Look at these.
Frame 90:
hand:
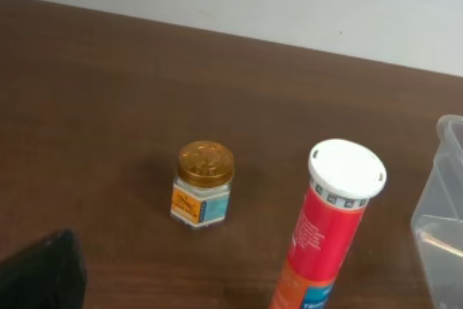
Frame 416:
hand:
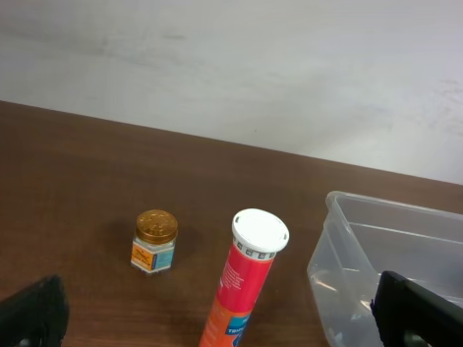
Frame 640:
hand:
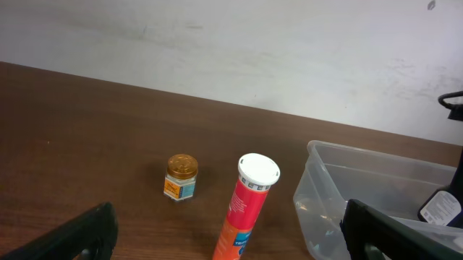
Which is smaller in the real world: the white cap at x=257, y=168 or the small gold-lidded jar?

white cap

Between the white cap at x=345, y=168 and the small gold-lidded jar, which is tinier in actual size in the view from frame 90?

white cap

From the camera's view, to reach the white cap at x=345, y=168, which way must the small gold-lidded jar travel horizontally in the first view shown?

right

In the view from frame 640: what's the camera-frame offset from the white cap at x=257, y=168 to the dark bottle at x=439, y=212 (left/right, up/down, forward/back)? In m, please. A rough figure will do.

0.28 right, 0.09 down, 0.16 forward

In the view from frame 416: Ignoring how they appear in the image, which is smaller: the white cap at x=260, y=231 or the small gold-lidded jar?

white cap

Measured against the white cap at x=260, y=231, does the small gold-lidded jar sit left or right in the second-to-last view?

left

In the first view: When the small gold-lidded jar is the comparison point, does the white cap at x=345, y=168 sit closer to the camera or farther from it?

closer

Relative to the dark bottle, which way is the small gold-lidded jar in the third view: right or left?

left

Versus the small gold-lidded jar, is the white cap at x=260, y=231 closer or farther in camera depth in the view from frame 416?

closer

